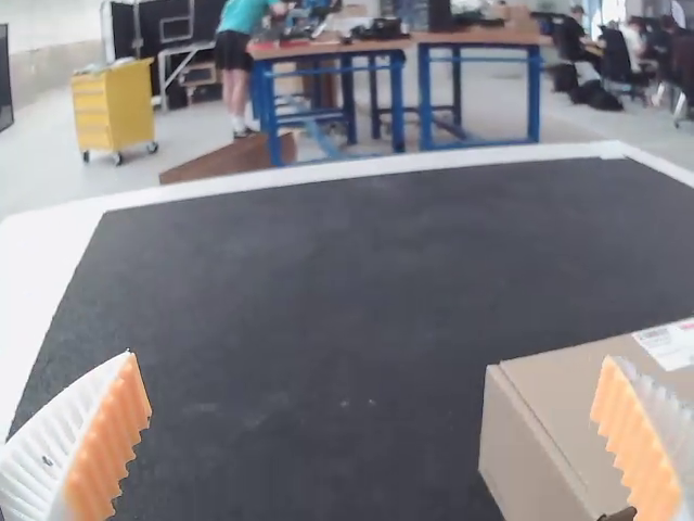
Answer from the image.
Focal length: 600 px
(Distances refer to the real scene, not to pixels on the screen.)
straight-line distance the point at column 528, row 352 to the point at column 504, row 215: 13.3 inches.
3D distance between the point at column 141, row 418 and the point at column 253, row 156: 121.4 inches.
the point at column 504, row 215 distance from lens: 31.2 inches.
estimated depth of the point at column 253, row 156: 121.3 inches.
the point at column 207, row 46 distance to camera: 260.4 inches.
